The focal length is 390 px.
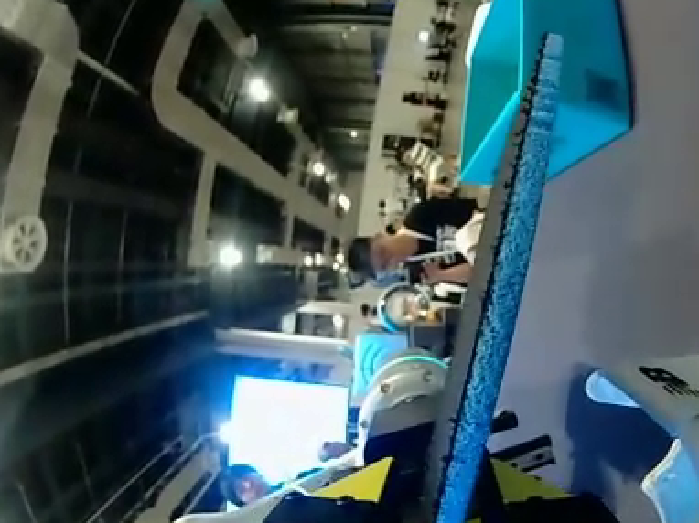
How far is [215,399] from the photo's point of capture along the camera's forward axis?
273.85 inches

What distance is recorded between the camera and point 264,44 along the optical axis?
7369mm

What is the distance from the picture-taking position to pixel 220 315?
24.015ft

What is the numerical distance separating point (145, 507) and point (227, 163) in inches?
251.46

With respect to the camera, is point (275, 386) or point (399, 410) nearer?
point (399, 410)

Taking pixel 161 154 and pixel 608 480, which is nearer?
pixel 608 480

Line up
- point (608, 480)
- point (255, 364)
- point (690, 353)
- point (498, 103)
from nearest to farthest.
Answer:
1. point (690, 353)
2. point (608, 480)
3. point (498, 103)
4. point (255, 364)

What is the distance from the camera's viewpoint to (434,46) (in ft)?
21.744

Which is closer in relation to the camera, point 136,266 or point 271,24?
point 136,266

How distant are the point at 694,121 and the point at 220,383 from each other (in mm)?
7710

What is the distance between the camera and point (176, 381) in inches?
246.17

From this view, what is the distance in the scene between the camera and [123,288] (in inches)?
205.70

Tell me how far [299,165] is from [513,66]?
813.0 cm

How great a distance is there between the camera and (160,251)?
5.907 meters

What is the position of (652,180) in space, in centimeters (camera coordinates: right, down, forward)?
(29.3, -9.6, 29.4)

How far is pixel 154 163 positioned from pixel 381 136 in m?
4.348

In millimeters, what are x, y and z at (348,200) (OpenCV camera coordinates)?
(-48, -1315, 8255)

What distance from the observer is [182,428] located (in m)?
6.263

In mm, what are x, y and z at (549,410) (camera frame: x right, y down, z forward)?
(289, 217, 477)

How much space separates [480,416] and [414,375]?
22.2 cm

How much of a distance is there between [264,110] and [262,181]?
1.606 meters

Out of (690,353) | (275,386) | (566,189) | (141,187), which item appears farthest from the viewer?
(141,187)

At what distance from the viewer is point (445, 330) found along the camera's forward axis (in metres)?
2.691
